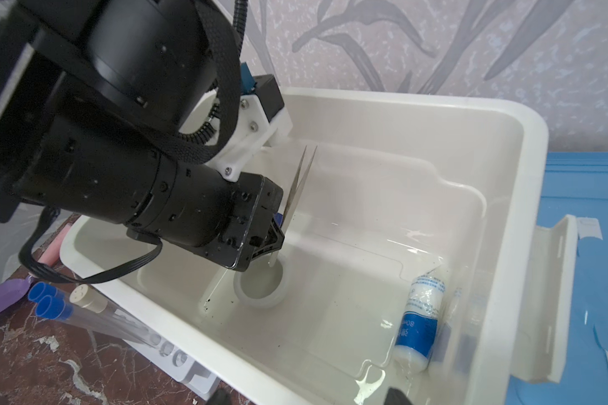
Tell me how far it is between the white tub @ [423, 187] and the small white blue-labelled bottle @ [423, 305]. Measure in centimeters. 10.9
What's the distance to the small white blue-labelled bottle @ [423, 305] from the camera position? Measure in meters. 0.279
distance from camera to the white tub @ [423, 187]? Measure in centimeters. 27.5
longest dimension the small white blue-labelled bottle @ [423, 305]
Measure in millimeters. 100
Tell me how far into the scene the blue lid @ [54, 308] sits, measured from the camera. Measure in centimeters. 21.8
